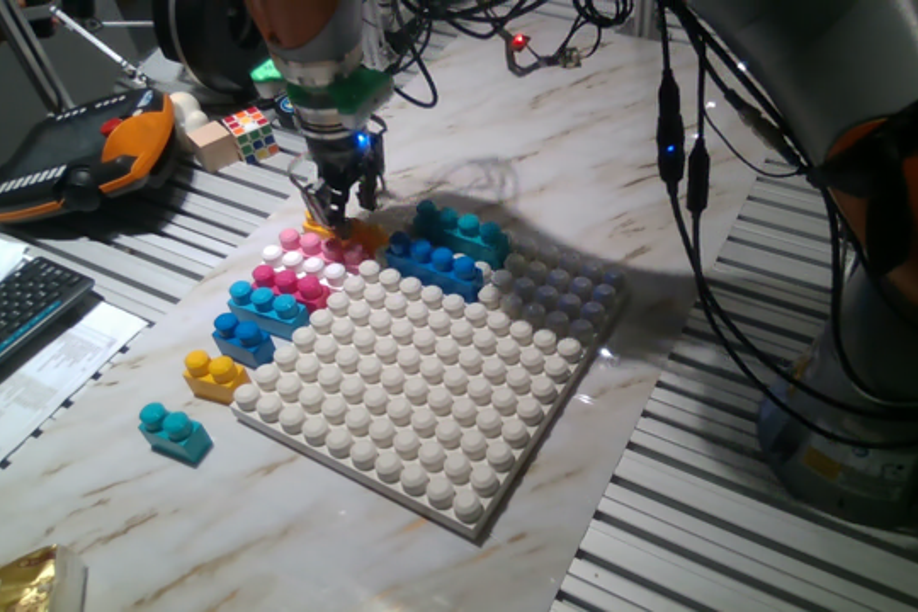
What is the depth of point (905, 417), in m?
0.648
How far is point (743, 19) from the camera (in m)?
0.506
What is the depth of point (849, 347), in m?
0.672
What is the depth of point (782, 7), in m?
0.486
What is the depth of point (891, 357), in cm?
64.9
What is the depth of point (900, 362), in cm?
64.5
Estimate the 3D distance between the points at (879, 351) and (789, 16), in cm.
30.5
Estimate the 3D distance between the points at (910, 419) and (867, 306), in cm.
9.9
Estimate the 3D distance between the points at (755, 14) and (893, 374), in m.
0.325
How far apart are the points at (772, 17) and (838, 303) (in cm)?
29.9
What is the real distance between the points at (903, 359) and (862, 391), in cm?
4.3
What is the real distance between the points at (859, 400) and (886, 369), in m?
0.037
